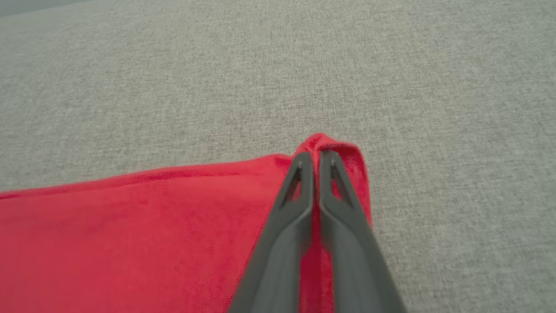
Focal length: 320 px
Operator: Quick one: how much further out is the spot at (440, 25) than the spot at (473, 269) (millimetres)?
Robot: 70mm
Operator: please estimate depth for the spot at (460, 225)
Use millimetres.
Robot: 114mm
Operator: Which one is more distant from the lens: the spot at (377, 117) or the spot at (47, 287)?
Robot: the spot at (377, 117)
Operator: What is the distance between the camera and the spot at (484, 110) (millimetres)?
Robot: 139mm
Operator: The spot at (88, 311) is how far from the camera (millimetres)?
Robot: 114mm
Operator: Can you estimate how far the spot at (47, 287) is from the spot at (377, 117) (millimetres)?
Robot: 147mm
